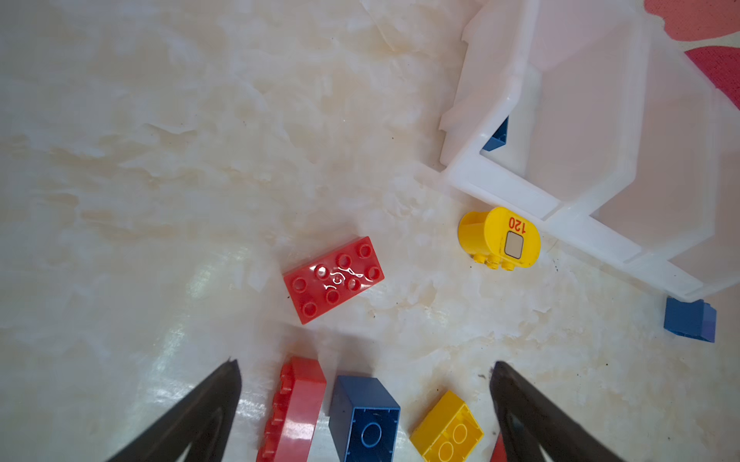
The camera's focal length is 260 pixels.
How far away from the fingertips is the rounded yellow lego at (499, 238) (mm)?
Answer:
roughly 165 mm
if the hand moves 20 mm straight ahead, does it still fall short of the blue cube brick at (363, 409)
Return a boolean.
Answer:
True
Determine how far the end effector tips are from the yellow brick at (448, 434). (Unit: mm)
Answer:
Something like 155 mm.
In the wrist camera image, what side-to-side and up-down translation aligns the tool tip with the blue cube brick at (363, 409) (mm)?
Answer:
The move is 0 mm to the right and 75 mm down.
